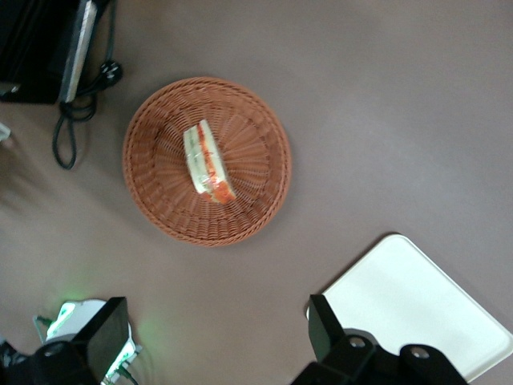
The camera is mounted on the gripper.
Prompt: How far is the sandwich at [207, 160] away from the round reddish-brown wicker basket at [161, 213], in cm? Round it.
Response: 16 centimetres

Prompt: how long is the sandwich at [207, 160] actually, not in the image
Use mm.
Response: 141 millimetres

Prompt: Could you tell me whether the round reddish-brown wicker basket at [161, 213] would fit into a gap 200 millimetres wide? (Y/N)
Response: N

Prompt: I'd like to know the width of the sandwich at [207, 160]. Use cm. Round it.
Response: 5 centimetres

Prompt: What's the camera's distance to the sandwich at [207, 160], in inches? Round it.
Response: 19 inches

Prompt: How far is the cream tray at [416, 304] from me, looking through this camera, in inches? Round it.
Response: 25 inches

